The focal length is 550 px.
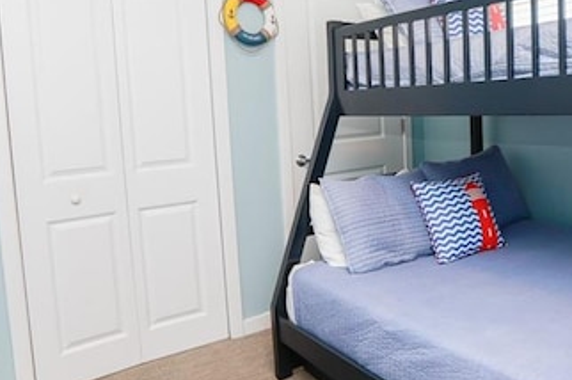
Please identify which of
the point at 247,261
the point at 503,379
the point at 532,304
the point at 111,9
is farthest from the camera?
the point at 247,261

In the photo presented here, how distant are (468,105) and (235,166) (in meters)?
1.42

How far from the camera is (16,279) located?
249 cm

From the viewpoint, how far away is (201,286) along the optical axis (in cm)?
293

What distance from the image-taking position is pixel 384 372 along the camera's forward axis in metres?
1.83

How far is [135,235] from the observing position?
2742mm

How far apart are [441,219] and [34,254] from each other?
68.2 inches

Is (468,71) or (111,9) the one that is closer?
(468,71)

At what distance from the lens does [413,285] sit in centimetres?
204

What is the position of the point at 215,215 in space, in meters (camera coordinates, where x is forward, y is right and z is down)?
(2.91, -0.34, 0.12)

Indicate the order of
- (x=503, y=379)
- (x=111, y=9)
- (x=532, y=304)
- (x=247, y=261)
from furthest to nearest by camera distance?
(x=247, y=261) > (x=111, y=9) > (x=532, y=304) > (x=503, y=379)

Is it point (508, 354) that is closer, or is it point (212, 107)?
point (508, 354)

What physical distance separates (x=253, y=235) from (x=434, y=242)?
1070 millimetres

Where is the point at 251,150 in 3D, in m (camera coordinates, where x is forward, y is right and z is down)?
(2.95, -0.17, -0.22)

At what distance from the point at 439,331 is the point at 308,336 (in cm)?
73

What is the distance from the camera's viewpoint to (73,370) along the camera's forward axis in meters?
2.66

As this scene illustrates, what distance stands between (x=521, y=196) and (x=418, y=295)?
1.24 meters

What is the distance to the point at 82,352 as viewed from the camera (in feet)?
8.76

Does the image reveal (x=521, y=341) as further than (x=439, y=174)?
No

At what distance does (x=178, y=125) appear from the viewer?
2774 mm

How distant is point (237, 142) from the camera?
9.53 ft

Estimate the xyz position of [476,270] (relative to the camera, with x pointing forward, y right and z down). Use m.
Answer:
(2.11, 0.76, 0.32)

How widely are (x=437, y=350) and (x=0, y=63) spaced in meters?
2.01
